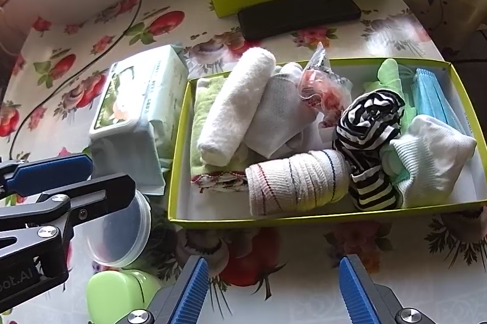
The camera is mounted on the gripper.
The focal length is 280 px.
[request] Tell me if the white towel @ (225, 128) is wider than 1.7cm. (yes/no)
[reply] yes
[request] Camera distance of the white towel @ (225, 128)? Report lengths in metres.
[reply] 0.201m
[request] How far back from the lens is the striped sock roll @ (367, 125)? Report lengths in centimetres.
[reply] 19.4cm
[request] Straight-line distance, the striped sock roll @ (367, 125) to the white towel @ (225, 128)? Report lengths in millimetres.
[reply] 104mm
